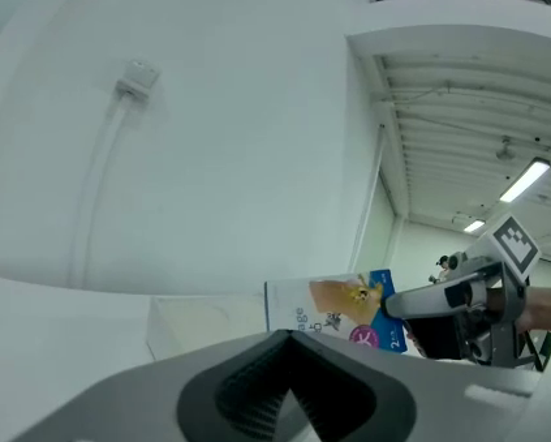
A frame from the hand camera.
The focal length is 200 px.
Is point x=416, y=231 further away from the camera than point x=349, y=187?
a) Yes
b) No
a) Yes
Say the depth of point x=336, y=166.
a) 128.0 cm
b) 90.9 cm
a) 128.0 cm
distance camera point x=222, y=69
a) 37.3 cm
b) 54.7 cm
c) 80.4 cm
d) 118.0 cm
b) 54.7 cm
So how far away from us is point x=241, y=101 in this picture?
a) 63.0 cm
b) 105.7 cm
a) 63.0 cm
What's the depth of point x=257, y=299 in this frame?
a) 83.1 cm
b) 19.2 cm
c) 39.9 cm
c) 39.9 cm
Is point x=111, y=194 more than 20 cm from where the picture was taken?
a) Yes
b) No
a) Yes
